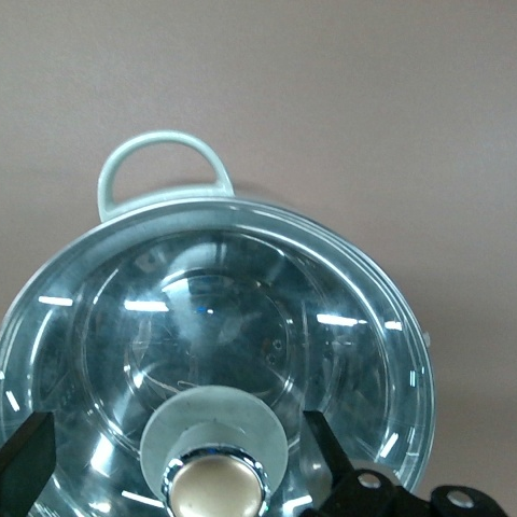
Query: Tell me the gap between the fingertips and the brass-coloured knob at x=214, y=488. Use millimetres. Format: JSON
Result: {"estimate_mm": 31}
